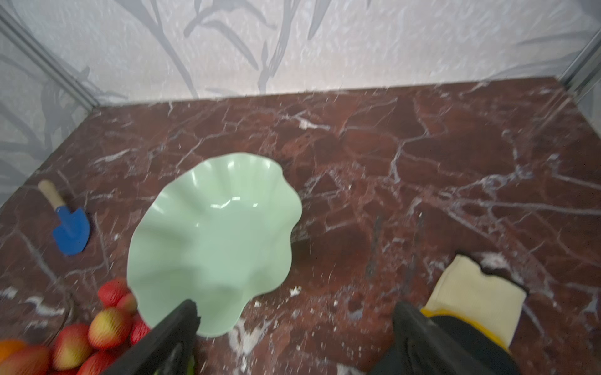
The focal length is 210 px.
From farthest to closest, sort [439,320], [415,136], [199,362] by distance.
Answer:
[415,136] > [199,362] > [439,320]

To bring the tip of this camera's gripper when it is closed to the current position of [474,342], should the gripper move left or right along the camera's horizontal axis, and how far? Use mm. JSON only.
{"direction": "right", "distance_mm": 165}

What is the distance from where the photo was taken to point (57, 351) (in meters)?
0.216

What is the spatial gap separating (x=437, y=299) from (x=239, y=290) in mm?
229

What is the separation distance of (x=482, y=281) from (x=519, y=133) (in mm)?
252

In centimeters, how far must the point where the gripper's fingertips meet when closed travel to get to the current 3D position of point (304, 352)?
18.7

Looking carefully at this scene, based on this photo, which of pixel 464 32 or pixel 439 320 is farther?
pixel 464 32

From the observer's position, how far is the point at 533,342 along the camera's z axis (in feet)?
0.671

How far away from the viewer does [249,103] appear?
0.503 meters

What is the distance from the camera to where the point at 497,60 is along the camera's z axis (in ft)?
1.294

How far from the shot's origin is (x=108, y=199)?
42.6 centimetres

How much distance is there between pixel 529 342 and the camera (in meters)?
0.205

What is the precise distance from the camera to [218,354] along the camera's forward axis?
0.250 m

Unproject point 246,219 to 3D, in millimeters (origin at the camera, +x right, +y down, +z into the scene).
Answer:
(-74, 45, 333)

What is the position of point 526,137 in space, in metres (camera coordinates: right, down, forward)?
(0.355, -0.073, 0.321)

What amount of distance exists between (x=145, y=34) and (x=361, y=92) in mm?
508

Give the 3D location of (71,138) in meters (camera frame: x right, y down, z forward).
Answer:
(-0.607, -0.128, 0.579)

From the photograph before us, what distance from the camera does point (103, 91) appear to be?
0.651 metres

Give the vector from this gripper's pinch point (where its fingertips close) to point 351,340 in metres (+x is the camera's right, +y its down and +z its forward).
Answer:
(0.066, 0.106, 0.139)

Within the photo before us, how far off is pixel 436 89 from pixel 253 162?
37.9cm

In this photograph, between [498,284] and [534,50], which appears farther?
[534,50]

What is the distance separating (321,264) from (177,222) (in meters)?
0.222

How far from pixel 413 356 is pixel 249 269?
238 mm

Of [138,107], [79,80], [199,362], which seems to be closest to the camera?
[199,362]

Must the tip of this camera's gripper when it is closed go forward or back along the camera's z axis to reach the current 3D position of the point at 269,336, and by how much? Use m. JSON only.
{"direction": "forward", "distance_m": 0.156}

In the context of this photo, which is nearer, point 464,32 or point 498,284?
point 498,284

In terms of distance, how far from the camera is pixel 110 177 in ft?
1.510
